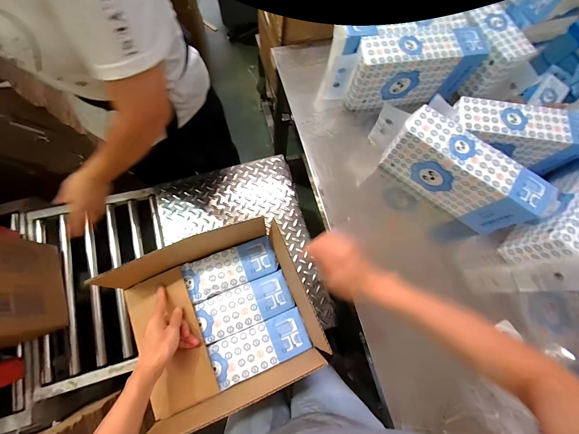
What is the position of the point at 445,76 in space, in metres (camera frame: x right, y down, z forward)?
(0.452, -0.408, 0.762)

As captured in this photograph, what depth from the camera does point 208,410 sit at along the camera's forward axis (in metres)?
0.522

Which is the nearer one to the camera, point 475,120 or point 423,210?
point 475,120

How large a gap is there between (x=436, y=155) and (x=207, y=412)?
739 mm

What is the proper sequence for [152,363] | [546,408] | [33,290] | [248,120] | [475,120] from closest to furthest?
1. [546,408]
2. [152,363]
3. [475,120]
4. [33,290]
5. [248,120]

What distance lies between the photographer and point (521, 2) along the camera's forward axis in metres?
0.731

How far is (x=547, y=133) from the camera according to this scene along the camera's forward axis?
0.659 metres

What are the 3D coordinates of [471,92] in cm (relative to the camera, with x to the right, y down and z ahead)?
(58.5, -40.0, 84.6)

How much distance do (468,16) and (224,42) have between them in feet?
6.872

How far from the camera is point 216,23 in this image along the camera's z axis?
2289 mm

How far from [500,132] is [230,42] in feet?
7.572

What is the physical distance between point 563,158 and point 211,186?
1142mm

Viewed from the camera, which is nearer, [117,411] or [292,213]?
[117,411]

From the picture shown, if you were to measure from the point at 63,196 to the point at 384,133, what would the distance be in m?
0.828

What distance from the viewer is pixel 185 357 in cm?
52.7

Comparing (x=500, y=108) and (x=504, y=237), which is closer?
(x=500, y=108)

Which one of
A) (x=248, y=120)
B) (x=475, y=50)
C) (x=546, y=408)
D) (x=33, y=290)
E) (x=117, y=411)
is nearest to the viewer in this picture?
(x=546, y=408)

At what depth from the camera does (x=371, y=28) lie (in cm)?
68.8

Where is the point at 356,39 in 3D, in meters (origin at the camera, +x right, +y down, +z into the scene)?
(0.174, -0.463, 0.684)

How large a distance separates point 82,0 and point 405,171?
70.3 centimetres

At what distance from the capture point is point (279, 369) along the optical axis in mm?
547

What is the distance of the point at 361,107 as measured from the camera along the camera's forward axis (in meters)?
0.806

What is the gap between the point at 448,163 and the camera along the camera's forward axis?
0.597 meters
